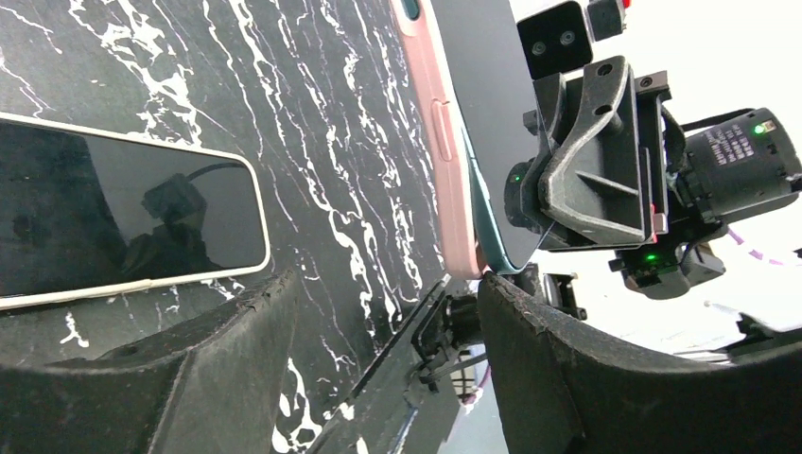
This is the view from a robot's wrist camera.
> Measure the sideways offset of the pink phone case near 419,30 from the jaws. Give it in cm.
right: 0.9
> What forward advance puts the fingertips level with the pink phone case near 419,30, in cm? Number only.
3.3
